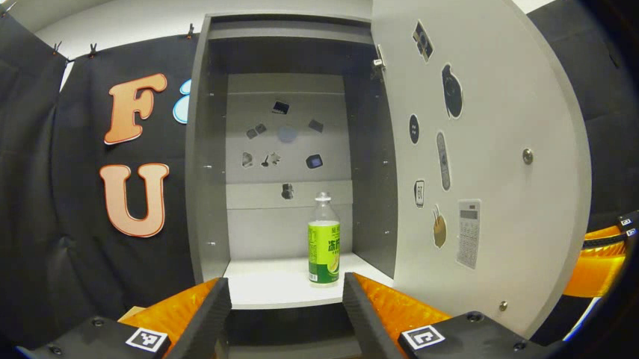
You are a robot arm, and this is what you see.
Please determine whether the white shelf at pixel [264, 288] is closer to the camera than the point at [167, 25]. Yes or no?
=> yes
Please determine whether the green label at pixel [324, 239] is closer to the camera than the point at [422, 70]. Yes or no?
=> no
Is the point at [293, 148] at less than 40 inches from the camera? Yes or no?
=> yes
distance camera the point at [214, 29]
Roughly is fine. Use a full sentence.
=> The distance between the lens and the point at [214, 29] is 36 centimeters.
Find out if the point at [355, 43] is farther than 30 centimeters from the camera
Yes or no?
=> yes
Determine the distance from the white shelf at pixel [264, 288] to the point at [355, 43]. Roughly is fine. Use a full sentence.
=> The white shelf at pixel [264, 288] and the point at [355, 43] are 61 centimeters apart.
